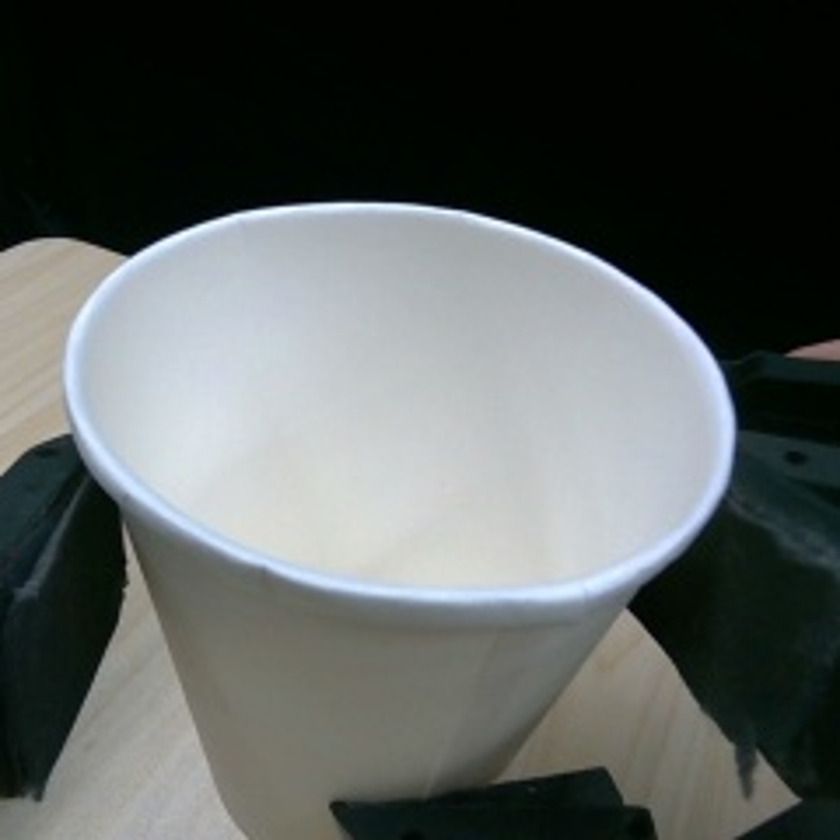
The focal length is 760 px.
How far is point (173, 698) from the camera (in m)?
0.208
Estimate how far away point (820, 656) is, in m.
0.067
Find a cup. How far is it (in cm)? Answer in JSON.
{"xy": [404, 428], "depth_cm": 12.0}
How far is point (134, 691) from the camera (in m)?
0.209
